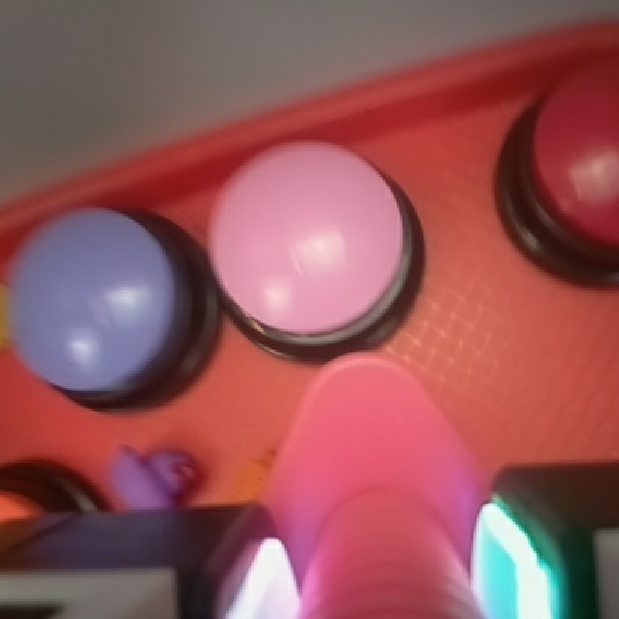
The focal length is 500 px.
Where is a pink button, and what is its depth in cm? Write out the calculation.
Location: (307, 242)
Endpoints: (283, 331), (330, 144)
Apparent size = √((330 - 283)² + (331 - 144)²) = 193 px
Physical size ≈ 7.4 cm
Distance from the camera = focal length · physical size / apparent size = 500 · 7.4 / 193 = 19.2 cm
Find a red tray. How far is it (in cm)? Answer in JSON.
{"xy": [548, 369], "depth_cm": 20.8}
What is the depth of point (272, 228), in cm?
18.3
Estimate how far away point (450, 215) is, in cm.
21.7
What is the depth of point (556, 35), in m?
0.213
